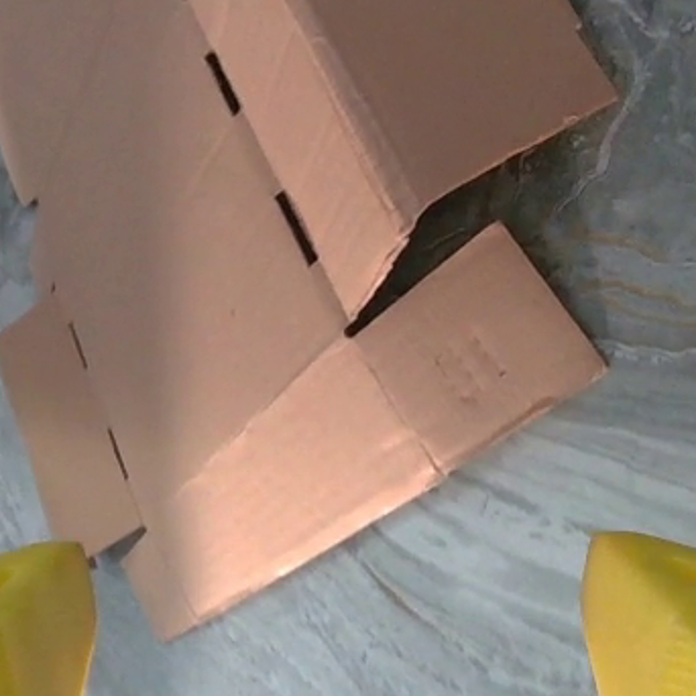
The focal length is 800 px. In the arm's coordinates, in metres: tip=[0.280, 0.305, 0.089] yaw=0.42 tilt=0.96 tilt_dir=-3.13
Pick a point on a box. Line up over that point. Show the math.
Box: pixel (249, 55)
Going straight down, the gripper lands at: (668, 446)
Gap right in the picture ≈ -0.091 m
Gap up in the picture ≈ 0.077 m
Picture right, in the arm's axes = (cos(yaw), sin(yaw)) = (cos(0.42), sin(0.42)) = (0.913, 0.408)
Picture up, in the arm's axes = (-sin(yaw), cos(yaw)) = (-0.408, 0.913)
Move = gap right · picture right + gap up · picture up = -0.091 · (0.913, 0.408) + 0.077 · (-0.408, 0.913) = (-0.114, 0.033) m
New position = tip + move = (0.280, 0.305) + (-0.114, 0.033) = (0.166, 0.338) m
Length of the move = √((-0.114)² + 0.033²) = 0.119 m
Already lined up (within 0.02 m)? 0.119 ≥ 0.02, so no
